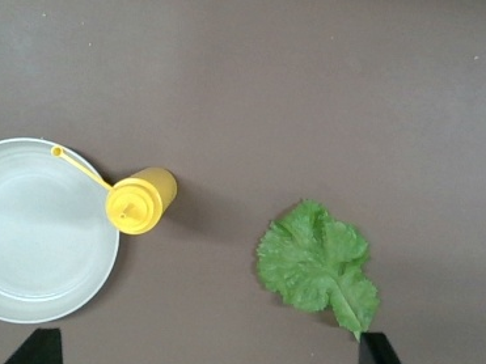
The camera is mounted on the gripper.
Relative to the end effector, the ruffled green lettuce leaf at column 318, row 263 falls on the right.
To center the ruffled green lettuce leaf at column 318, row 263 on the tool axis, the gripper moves 3.7 inches right and 4.0 inches down.
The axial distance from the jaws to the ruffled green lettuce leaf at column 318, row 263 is 15.4 inches.
